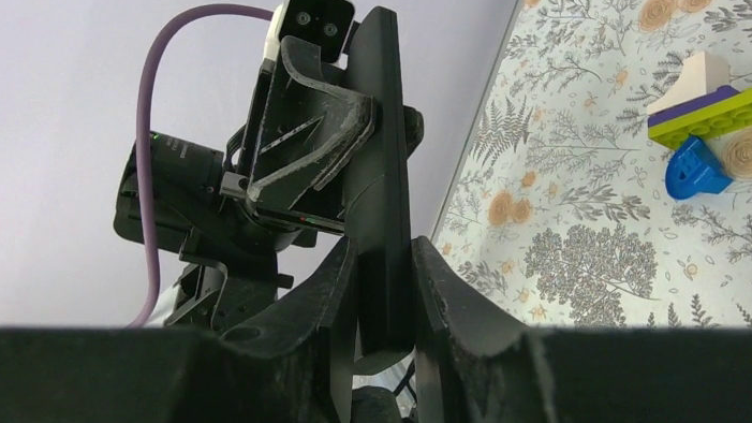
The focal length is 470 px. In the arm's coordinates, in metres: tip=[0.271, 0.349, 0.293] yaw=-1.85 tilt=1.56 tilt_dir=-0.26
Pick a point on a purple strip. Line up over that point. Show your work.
Purple strip: at (726, 92)
Where the gripper would land: right of the image
Gap right in the image ≈ 0.036 m, ignoring height (the point only appears left of the landing spot because of the viewpoint)
Gap up in the image ≈ 0.178 m
Image right, in the arm's axes = (cos(yaw), sin(yaw)) = (cos(-1.85), sin(-1.85)) = (-0.276, -0.961)
Image up, in the arm's axes = (-sin(yaw), cos(yaw)) = (0.961, -0.276)
Move = gap right × image right + gap up × image up = 0.036 × (-0.276, -0.961) + 0.178 × (0.961, -0.276) = (0.161, -0.084) m
Target = tip + move = (0.271, 0.349) + (0.161, -0.084) = (0.432, 0.265) m
Length of the move = √(0.161² + (-0.084)²) = 0.182 m
Lined up already (within 0.02 m)? 0.182 ≥ 0.02, so no
